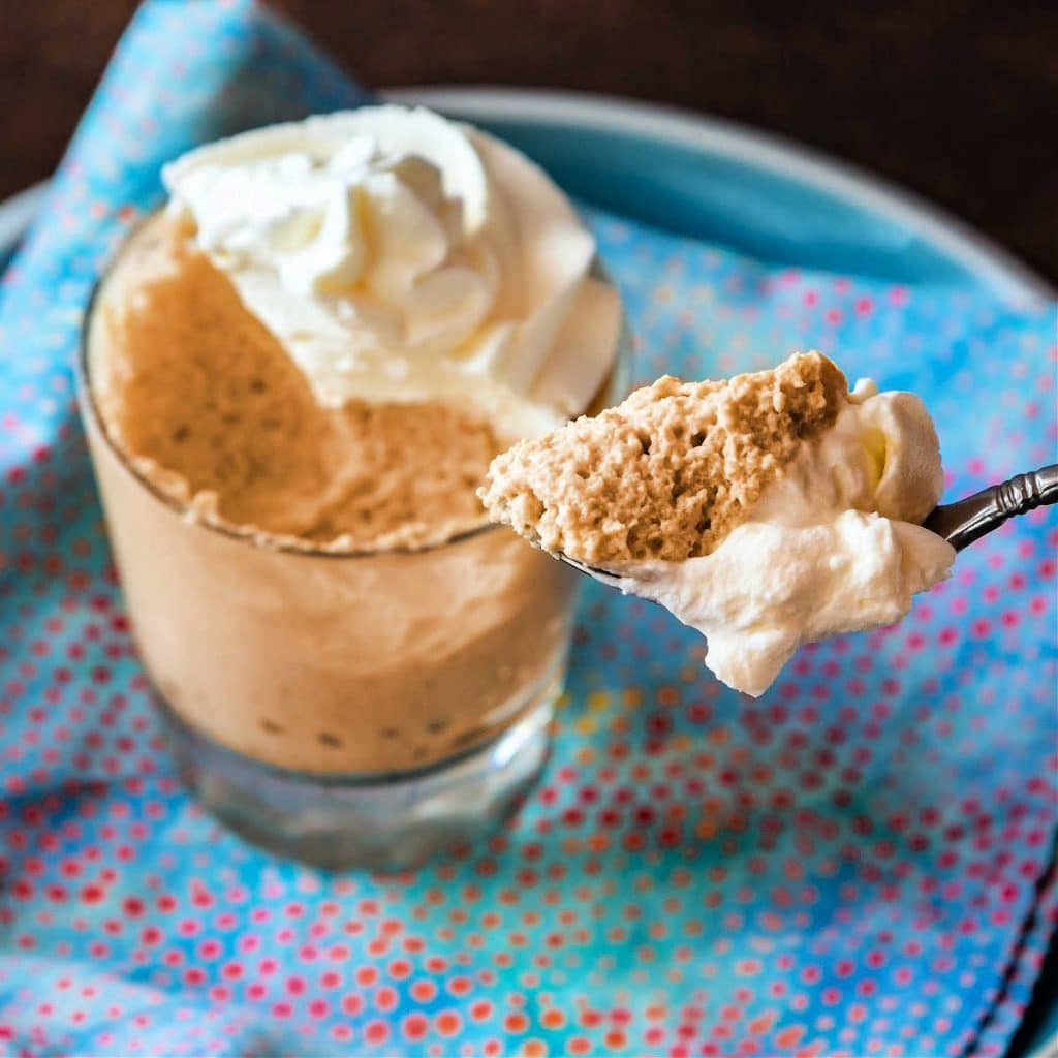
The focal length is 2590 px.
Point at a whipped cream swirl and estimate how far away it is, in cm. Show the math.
Position in the image: (407, 261)
Edge pixels: (179, 160), (611, 356)
Span in pixels = √((611 − 179)² + (356 − 160)²) = 474 px
Actual span ≈ 7.0 cm
Depth = focal length × actual span ÷ span in pixels = 2590 × 7.0 ÷ 474 = 38.2 cm
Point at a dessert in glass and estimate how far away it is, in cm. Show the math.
Position in the image: (343, 472)
Edge pixels: (343, 864), (348, 113)
Span in pixels = √((348 − 343)² + (864 − 113)²) = 751 px
Actual span ≈ 11.2 cm
Depth = focal length × actual span ÷ span in pixels = 2590 × 11.2 ÷ 751 = 38.6 cm
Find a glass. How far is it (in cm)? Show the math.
Position in the image: (340, 666)
Edge pixels: (116, 561), (542, 759)
Span in pixels = √((542 − 116)² + (759 − 561)²) = 470 px
Actual span ≈ 7.2 cm
Depth = focal length × actual span ÷ span in pixels = 2590 × 7.2 ÷ 470 = 39.7 cm
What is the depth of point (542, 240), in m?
0.390
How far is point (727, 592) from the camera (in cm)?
31.9
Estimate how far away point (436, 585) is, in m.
0.371
